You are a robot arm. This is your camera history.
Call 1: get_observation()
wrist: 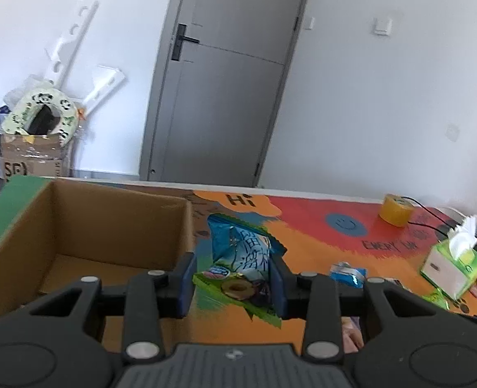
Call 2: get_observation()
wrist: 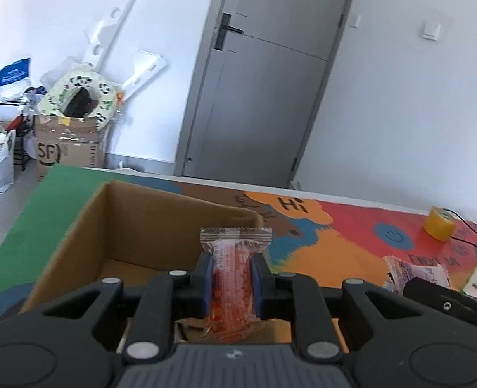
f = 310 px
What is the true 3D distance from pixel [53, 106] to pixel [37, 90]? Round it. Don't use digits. sixteen centimetres
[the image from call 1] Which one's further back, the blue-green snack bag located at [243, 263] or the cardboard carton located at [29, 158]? the cardboard carton
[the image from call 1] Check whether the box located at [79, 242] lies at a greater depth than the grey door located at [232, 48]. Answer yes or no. no
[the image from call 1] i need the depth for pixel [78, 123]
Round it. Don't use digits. one hundred forty-three centimetres
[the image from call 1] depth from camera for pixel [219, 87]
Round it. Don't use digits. one hundred eighty-nine centimetres
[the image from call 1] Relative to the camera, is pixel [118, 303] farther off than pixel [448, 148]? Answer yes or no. no
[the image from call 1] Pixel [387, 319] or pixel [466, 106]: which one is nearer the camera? pixel [387, 319]
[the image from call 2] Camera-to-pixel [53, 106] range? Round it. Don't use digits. one hundred thirty-three centimetres
